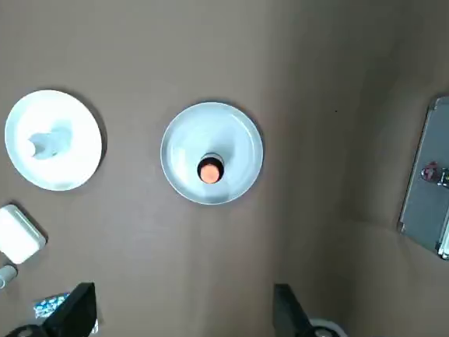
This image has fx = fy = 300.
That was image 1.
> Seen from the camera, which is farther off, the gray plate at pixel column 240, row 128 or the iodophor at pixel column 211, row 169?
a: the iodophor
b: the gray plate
b
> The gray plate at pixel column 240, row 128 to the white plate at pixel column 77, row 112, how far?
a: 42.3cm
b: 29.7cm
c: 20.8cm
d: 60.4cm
b
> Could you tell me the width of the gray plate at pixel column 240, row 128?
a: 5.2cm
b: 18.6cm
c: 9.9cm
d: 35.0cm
b
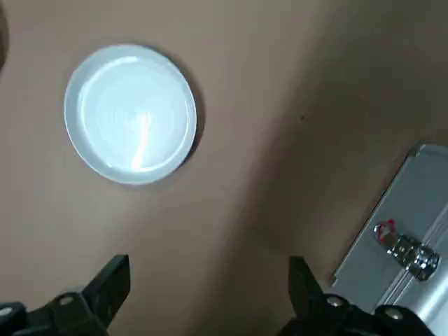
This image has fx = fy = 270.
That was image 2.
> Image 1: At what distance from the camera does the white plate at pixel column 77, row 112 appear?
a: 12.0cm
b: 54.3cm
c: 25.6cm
b
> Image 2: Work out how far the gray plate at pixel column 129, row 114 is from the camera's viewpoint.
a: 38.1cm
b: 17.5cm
a
